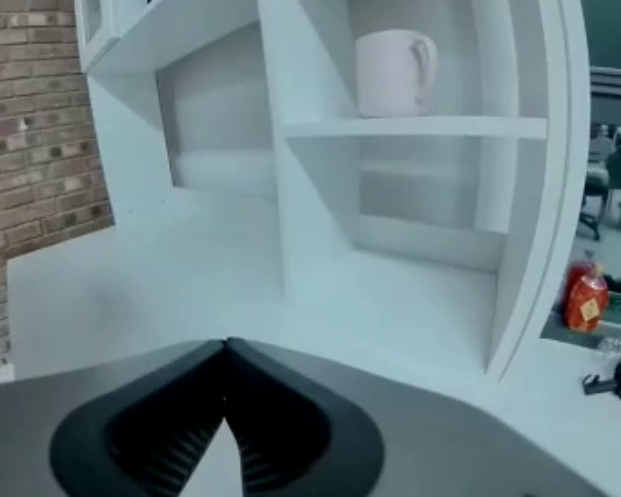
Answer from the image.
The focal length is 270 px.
Question: At what distance from the camera does the surface at (461,324) appear?
Answer: 0.359 meters

Question: At what distance from the camera does the surface at (152,17) appear?
Answer: 0.353 meters

Question: At what distance from the camera does the surface at (463,91) appear?
Answer: 0.449 meters

Question: At what distance from the camera does the surface at (155,255) appear?
Answer: 0.554 meters

Question: At what distance from the camera does the surface at (79,30) appear?
Answer: 0.455 meters

Question: At what distance from the camera does the surface at (268,319) appear?
Answer: 0.388 meters

Question: What depth would a depth sensor at the camera report for the surface at (290,164)?
Answer: 0.329 meters

